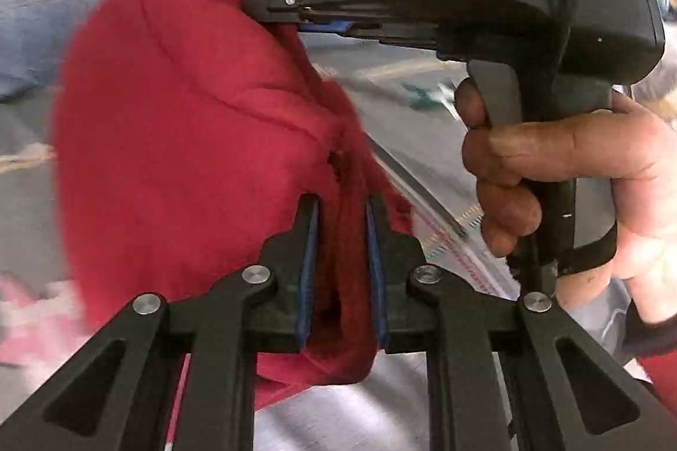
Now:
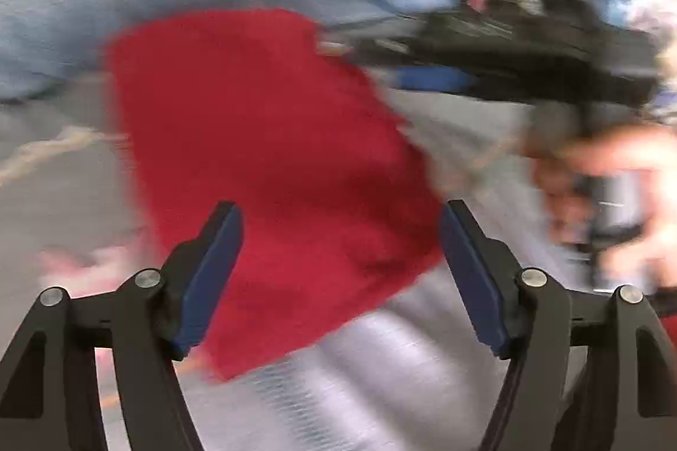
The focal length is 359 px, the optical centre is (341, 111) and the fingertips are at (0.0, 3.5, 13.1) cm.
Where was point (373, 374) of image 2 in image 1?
[328, 438]
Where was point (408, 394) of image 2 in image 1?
out of view
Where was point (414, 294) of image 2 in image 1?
[386, 364]
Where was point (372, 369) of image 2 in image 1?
[327, 433]
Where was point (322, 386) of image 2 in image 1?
[274, 448]
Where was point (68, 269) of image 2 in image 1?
[20, 298]
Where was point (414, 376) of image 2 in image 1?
[371, 443]
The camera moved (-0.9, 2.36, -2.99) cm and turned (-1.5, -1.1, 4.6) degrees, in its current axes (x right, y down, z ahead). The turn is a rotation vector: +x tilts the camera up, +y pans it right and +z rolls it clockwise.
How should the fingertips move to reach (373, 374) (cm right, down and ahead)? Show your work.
In image 1: (328, 438)
Lens distortion: too large to triangulate
Estimated depth ≈ 17.4 cm
Right of the camera ≈ 2.0 cm
Down from the camera ≈ 15.9 cm
From the fingertips = (right, down, depth) − fingertips = (2.0, 15.9, 17.4) − (0.0, 3.5, 13.1) = (2.0, 12.4, 4.3) cm
Would closing now pinch that exact spot? no
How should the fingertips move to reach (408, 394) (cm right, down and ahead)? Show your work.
In image 1: out of view, so can't triangulate
Estimated depth ≈ 16.6 cm
Right of the camera ≈ 4.1 cm
Down from the camera ≈ 17.3 cm
From the fingertips = (right, down, depth) − fingertips = (4.1, 17.3, 16.6) − (0.0, 3.5, 13.1) = (4.1, 13.8, 3.5) cm
Would closing now pinch that exact spot? no
